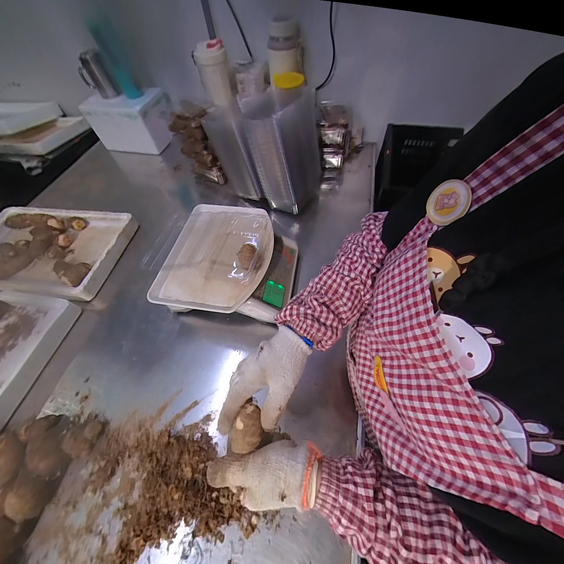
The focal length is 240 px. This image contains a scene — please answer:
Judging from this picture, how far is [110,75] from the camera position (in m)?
1.084

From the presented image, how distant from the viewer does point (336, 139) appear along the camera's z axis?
886mm

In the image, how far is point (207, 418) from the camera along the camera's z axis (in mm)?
482

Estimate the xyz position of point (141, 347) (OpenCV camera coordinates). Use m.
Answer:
(-0.341, 0.160, 0.584)

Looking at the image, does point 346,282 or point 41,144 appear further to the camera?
point 41,144

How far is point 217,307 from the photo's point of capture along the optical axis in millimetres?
478

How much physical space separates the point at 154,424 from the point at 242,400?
0.997 ft

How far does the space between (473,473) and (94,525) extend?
0.587 metres

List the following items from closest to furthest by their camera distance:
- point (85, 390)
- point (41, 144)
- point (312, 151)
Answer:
point (85, 390), point (312, 151), point (41, 144)

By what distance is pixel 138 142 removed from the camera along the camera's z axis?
1128mm

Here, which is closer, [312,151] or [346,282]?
[346,282]

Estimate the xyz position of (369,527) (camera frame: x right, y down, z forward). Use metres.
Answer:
(0.088, 0.249, 0.244)

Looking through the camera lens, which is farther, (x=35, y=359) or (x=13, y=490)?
(x=35, y=359)

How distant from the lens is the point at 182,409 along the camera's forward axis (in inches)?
19.50

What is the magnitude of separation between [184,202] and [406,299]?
3.780 ft

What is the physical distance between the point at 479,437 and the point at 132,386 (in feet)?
2.000

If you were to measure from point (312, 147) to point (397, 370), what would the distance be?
0.722m

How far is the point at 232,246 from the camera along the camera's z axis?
58.0 cm

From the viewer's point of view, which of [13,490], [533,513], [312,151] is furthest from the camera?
[312,151]

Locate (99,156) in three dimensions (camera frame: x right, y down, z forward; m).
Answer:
(-0.915, -0.627, 1.203)

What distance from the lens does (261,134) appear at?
0.596m

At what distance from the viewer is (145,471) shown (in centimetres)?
43.0

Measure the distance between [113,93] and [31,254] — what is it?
855 mm
